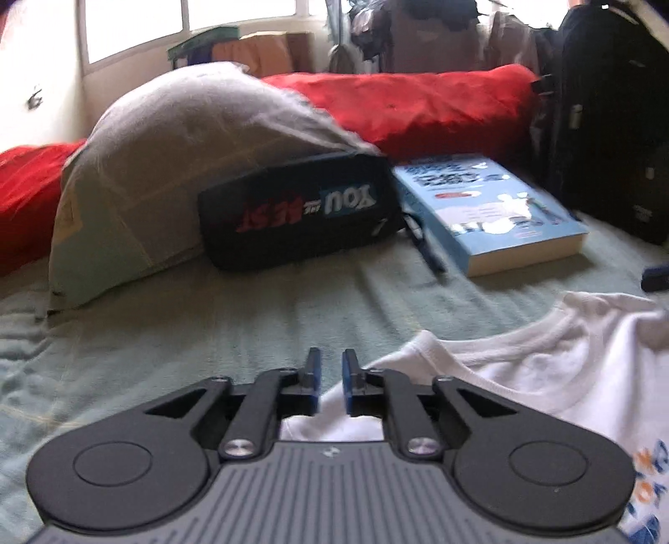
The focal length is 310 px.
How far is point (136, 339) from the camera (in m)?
0.235
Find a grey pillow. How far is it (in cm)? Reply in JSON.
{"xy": [196, 123], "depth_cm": 30.5}
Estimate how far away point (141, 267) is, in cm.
29.0
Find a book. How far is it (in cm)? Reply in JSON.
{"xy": [493, 223], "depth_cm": 30.4}
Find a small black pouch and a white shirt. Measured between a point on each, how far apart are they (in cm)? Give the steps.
Small black pouch: pixel (330, 203), depth ≈ 30.4 cm
White shirt: pixel (591, 365), depth ≈ 17.7 cm
Difference across the image ≈ 25.3 cm
Depth difference = 30.4 − 17.7 = 12.7 cm
Distance = √(difference across the image² + depth difference²) = √(25.3² + 12.7²) = 28.3 cm
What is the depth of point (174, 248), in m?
0.294
